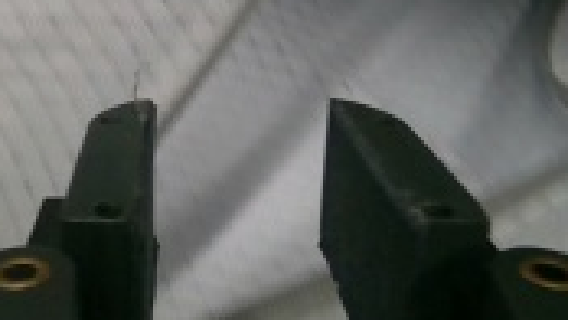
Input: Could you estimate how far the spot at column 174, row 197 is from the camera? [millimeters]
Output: Approx. 165 millimeters
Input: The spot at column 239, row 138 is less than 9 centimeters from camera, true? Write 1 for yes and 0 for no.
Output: 0
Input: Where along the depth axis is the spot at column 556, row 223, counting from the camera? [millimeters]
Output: Approx. 171 millimeters
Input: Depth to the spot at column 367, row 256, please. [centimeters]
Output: Approx. 8.9 centimeters
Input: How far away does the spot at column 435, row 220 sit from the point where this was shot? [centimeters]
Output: Approx. 7.6 centimeters
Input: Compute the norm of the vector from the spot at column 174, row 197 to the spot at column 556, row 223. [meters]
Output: Approx. 0.086 meters
